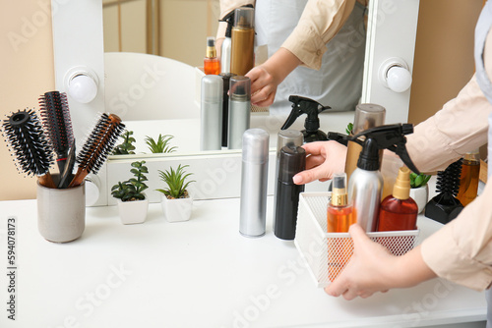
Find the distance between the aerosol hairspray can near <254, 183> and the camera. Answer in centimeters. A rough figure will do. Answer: 172 cm
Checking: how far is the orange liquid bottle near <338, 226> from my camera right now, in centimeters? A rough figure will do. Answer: 158 cm
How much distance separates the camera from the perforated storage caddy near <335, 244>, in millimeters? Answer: 1561 mm
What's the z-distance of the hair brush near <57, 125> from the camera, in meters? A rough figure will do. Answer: 1.68 m
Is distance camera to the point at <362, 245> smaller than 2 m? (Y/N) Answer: Y
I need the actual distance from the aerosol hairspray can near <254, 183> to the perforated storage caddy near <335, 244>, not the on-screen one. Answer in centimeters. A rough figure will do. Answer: 24 cm
